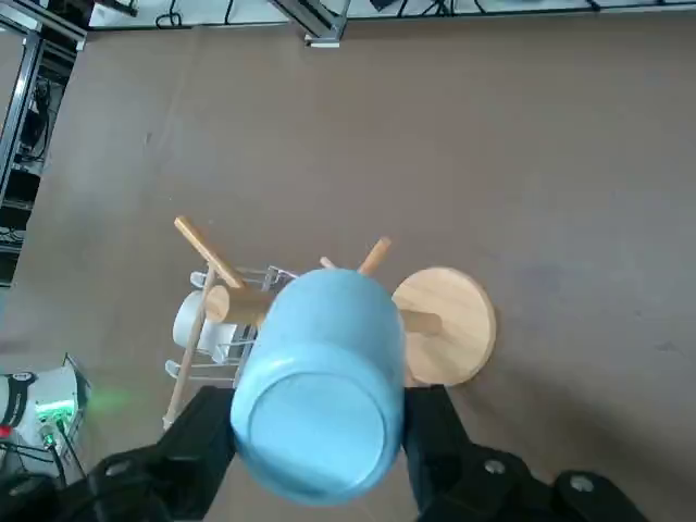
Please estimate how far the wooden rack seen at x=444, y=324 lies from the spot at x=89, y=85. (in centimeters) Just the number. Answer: 142.6
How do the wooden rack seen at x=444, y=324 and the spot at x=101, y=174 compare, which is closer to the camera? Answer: wooden rack seen at x=444, y=324
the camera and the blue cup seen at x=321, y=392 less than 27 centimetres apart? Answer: yes
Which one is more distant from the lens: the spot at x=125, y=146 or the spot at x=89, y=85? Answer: spot at x=89, y=85
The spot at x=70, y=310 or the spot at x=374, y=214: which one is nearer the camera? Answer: spot at x=374, y=214
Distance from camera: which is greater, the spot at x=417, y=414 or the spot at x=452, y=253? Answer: spot at x=452, y=253
